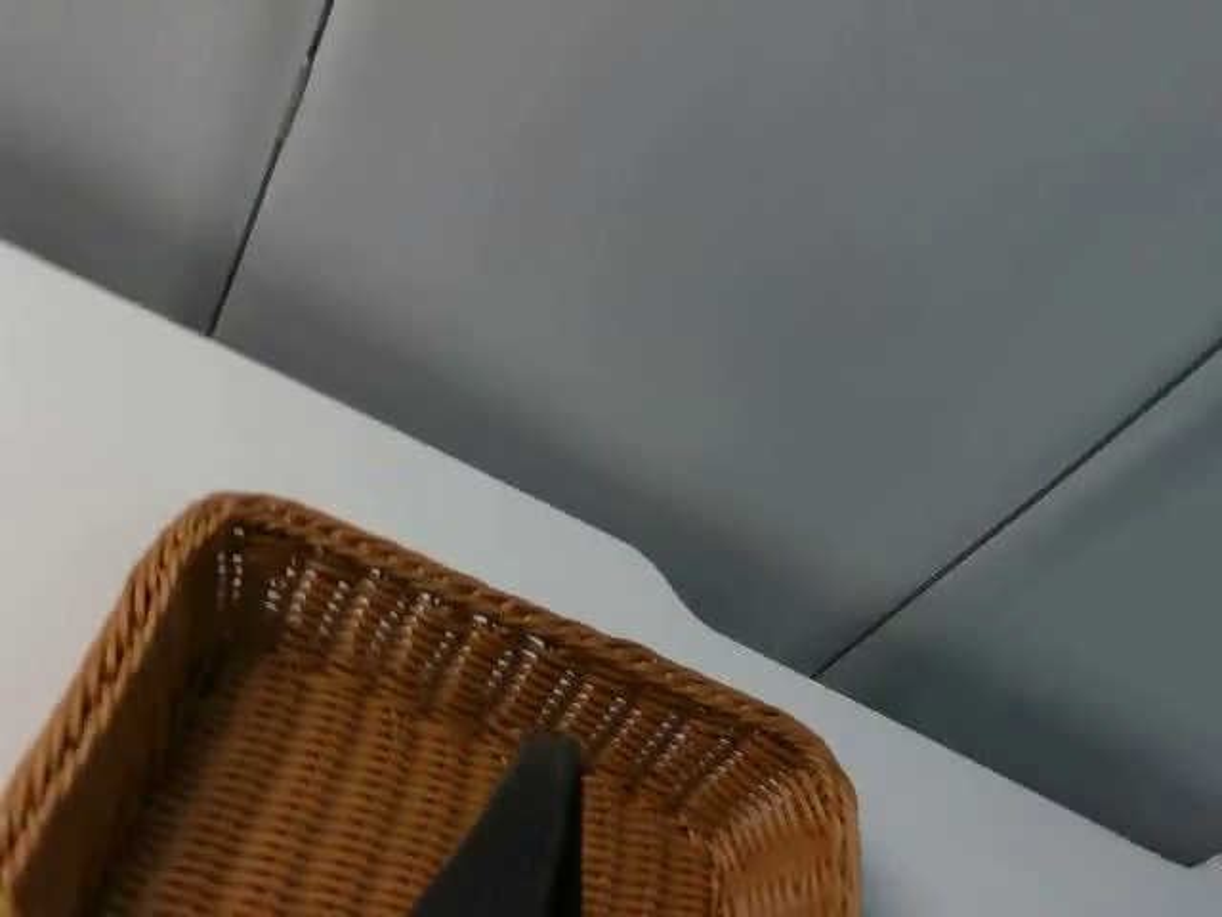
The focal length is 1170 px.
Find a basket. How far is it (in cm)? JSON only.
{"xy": [298, 705], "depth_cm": 43.8}
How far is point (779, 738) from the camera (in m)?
0.464
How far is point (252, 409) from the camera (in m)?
0.528
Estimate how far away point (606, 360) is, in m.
0.602
